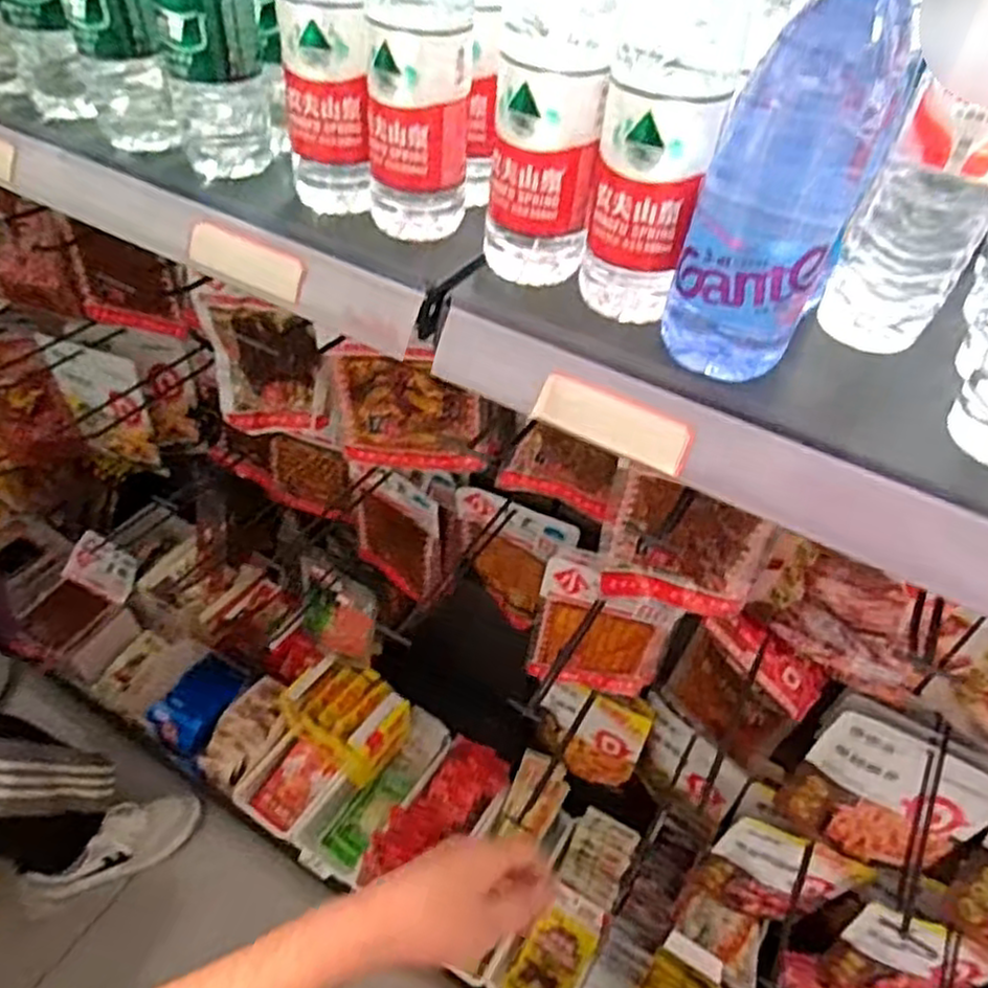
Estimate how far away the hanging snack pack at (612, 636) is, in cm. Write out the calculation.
Edge pixels: (540, 589), (681, 618)
Physical span ≈ 18.6 cm
Apparent span = sqrt((681 - 540)^2 + (618 - 589)^2) = 144 px
Focal length ≈ 740 px
Distance = focal length * physical span / apparent span = 740 * 18.6 / 144 = 95.6 cm
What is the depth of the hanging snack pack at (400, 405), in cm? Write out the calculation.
Edge pixels: (336, 404), (484, 404)
Physical span ≈ 16.1 cm
Apparent span = 484 - 336 = 148 px
Distance = focal length * physical span / apparent span = 740 * 16.1 / 148 = 80.5 cm
